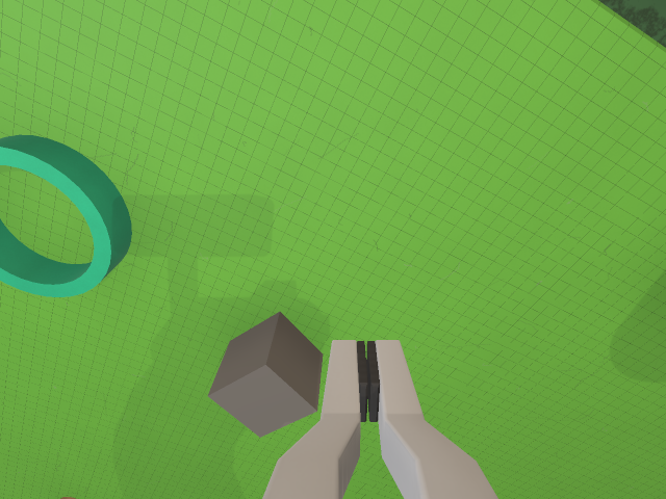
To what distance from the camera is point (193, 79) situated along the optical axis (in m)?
0.197

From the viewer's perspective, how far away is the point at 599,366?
0.921 ft

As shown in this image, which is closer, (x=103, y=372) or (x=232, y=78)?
(x=232, y=78)

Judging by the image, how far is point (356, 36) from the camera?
0.184m

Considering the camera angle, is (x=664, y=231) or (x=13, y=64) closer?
(x=13, y=64)

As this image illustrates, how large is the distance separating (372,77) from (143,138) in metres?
0.129

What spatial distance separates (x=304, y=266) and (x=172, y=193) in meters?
0.092

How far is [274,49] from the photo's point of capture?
0.617 ft

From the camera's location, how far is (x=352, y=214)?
0.755 ft

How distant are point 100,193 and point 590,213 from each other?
0.280 metres

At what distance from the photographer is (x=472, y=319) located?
265 millimetres

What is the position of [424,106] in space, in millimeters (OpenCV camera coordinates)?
(47, -74, 198)

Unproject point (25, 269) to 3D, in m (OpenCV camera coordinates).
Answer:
(-0.194, 0.013, 0.242)

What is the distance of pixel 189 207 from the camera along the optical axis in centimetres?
23.3

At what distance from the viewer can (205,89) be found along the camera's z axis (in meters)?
0.199

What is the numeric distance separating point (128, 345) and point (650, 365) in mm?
387

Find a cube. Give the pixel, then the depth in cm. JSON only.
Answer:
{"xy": [269, 376], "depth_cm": 23.1}

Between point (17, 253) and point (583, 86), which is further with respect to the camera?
point (17, 253)
